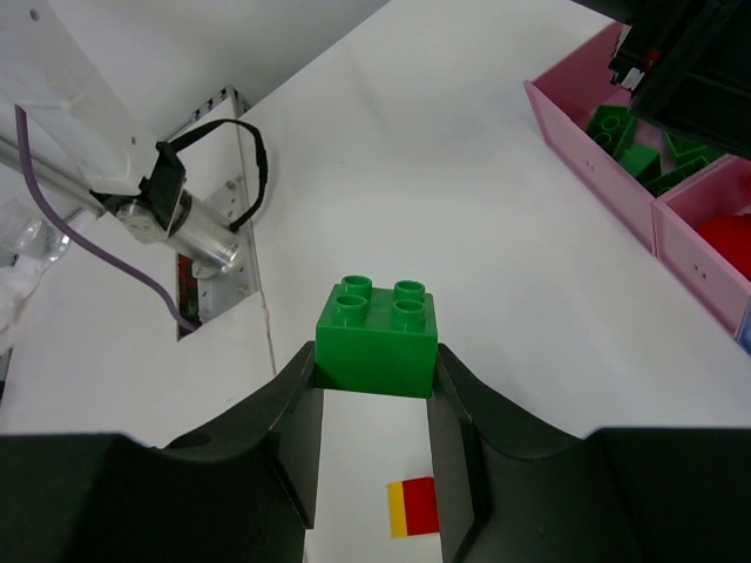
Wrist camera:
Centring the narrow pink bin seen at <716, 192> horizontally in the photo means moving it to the left.
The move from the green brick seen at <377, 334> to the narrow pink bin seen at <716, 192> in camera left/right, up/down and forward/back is 0.21 m right, 0.07 m up and 0.16 m forward.
